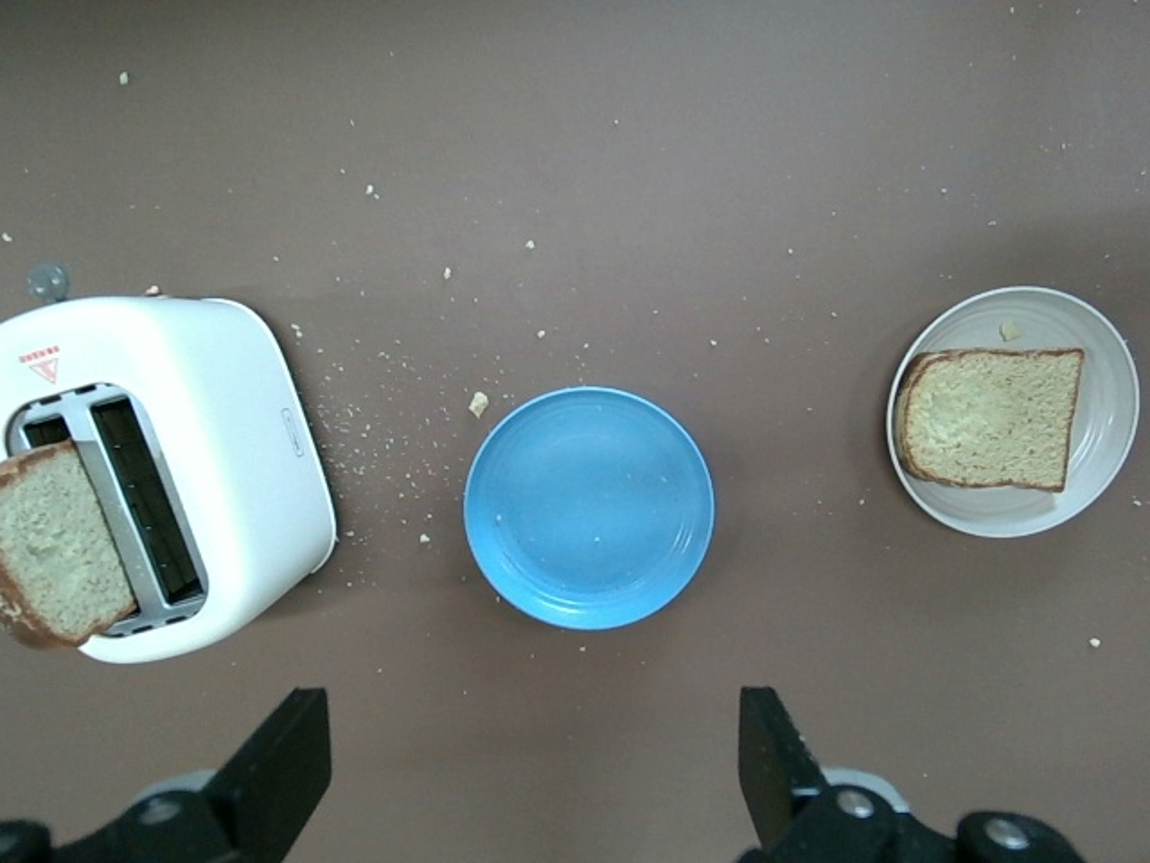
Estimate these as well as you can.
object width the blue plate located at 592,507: 0.198 metres
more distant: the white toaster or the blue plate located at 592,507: the blue plate
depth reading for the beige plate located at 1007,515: 0.559 metres
